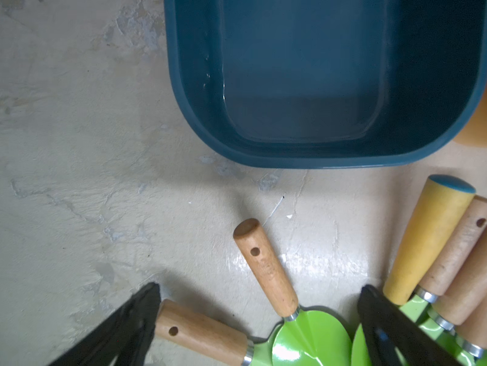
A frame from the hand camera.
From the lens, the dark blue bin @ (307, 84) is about 16.2 centimeters away.
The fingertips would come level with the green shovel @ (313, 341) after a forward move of 4.0 centimeters.
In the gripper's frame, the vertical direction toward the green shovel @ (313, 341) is down.
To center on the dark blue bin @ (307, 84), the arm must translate right.
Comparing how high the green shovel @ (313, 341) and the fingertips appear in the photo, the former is lower.
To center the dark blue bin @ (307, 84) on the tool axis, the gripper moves 3.4 centimeters right and 7.7 centimeters up.
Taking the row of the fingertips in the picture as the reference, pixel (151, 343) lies below it.
